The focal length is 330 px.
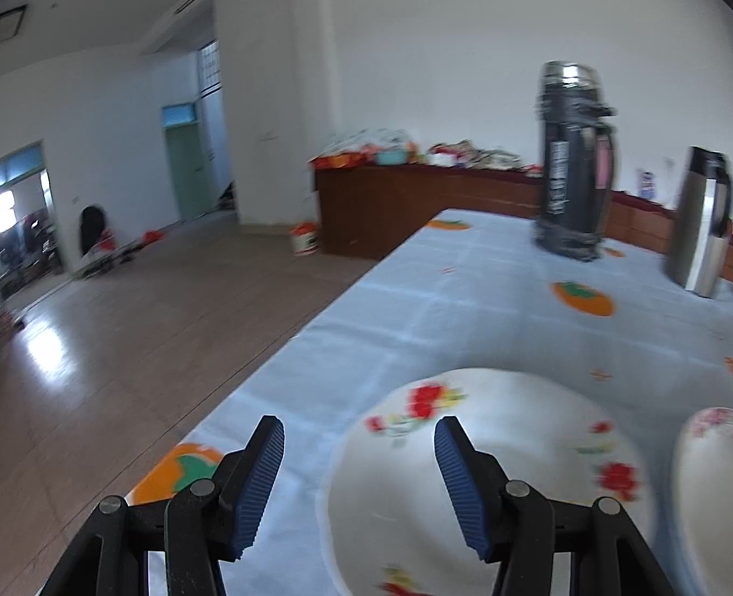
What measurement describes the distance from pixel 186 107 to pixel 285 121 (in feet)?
10.958

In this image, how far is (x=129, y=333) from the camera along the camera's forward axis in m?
1.965

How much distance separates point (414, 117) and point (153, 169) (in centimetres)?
424.6

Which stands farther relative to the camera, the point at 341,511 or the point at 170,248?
the point at 170,248

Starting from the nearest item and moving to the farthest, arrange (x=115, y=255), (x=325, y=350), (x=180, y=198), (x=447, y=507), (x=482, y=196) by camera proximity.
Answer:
(x=447, y=507), (x=325, y=350), (x=482, y=196), (x=115, y=255), (x=180, y=198)

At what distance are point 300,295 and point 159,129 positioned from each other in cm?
446.4

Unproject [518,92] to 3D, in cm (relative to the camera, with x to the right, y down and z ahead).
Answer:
(110.8, -154.9, 191.8)

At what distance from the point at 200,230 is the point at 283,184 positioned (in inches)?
77.17

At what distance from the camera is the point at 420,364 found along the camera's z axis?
0.264 metres

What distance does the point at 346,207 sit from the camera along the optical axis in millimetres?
2607

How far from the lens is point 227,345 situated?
176.2cm

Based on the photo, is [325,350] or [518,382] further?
[325,350]

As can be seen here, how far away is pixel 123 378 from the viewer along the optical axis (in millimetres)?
1525

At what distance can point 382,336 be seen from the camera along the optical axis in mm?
304

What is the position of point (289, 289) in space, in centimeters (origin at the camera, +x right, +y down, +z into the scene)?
(-55.1, -6.7, 234.9)

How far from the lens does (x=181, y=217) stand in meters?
5.087

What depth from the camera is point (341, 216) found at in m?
2.668

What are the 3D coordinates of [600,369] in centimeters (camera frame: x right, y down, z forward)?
(20.8, 5.7, 23.6)

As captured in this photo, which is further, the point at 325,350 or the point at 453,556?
the point at 325,350

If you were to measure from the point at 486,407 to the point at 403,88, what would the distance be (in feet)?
9.231

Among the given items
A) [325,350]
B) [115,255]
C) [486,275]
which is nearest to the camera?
[325,350]

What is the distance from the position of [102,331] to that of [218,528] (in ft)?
9.494

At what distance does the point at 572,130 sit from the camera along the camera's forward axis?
390 mm
